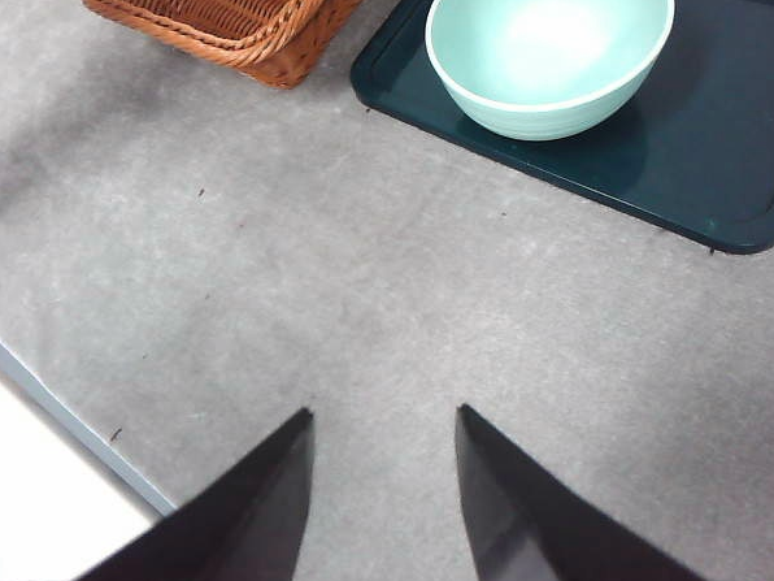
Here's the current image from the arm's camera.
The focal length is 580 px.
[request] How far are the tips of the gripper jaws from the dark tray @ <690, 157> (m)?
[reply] about 0.259 m
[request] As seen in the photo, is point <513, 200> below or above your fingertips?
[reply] above
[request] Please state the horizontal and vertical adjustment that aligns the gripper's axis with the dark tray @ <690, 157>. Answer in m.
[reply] 0.159 m to the right; 0.023 m up
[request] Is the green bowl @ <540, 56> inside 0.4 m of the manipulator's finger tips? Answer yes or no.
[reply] yes
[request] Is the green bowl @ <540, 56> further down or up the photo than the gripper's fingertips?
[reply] up
